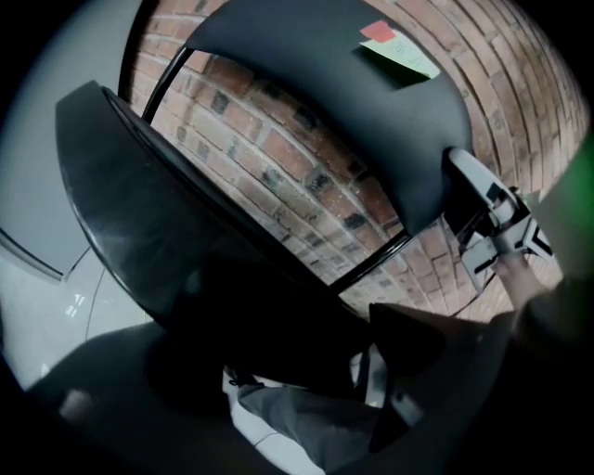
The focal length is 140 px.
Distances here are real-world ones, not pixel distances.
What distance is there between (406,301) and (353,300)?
21.9 cm

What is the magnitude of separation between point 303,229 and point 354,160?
175mm

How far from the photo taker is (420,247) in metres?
0.266

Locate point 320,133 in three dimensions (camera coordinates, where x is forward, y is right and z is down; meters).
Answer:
(0.186, 0.032, -0.161)

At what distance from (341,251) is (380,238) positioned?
9.7 centimetres

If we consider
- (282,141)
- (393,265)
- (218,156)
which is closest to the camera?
(282,141)

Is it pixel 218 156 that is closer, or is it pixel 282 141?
pixel 282 141

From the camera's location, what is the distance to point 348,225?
0.933ft

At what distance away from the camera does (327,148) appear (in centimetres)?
20.1

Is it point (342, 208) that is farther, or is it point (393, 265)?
point (393, 265)

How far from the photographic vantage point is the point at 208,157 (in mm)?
247

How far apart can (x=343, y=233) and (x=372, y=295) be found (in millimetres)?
333

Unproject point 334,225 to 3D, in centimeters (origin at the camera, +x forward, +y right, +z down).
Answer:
(29.0, 7.3, -2.5)

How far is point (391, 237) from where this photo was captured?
27.6cm

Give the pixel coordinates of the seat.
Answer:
(166, 231)

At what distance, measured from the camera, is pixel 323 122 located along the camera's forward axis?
0.175 meters

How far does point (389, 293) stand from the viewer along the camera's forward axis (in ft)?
1.419

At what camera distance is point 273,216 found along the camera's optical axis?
31.1cm
